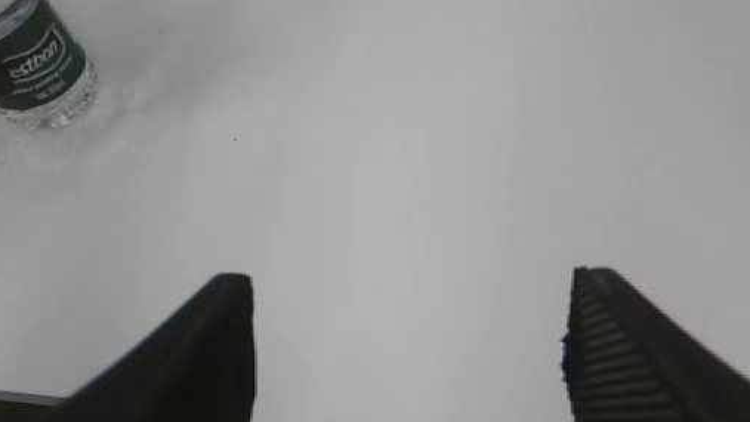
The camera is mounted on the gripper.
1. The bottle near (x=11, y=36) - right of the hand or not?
No.
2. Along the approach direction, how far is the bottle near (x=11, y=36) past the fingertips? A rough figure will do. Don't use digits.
Twenty-six centimetres.
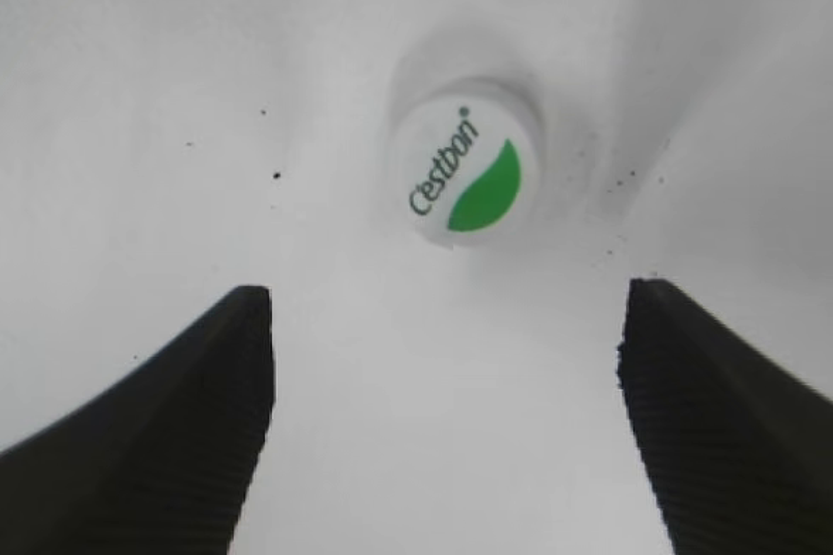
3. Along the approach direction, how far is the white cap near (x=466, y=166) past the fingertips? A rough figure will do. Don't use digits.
Two centimetres.
